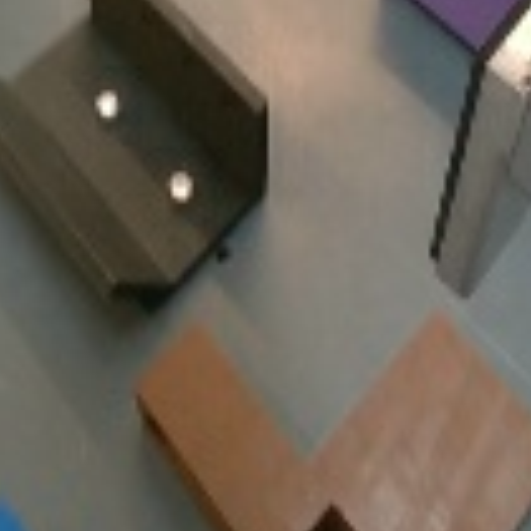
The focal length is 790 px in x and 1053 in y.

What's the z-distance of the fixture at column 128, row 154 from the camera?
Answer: 0.358 m.
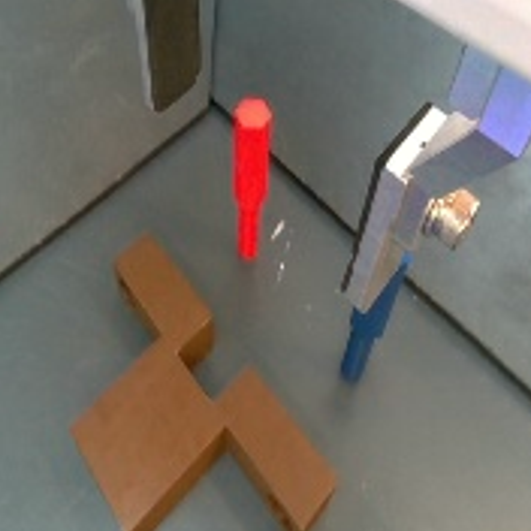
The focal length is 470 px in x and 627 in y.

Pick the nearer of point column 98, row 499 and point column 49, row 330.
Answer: Point column 98, row 499.
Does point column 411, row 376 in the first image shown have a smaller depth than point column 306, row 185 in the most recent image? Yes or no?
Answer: Yes.
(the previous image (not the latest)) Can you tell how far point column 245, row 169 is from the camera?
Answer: 0.346 m.
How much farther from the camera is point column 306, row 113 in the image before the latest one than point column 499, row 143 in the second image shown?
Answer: 0.281 m.
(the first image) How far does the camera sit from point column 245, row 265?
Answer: 0.343 m.
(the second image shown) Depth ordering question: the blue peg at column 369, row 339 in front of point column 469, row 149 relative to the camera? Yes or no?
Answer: No.
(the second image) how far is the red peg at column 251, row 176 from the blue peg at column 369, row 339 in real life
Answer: 0.107 m.
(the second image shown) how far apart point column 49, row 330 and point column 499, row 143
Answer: 0.306 m.
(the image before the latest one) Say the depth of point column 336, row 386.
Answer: 0.321 m.
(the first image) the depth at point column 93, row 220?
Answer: 0.324 m.
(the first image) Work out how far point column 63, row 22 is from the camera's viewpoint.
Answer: 0.400 m.
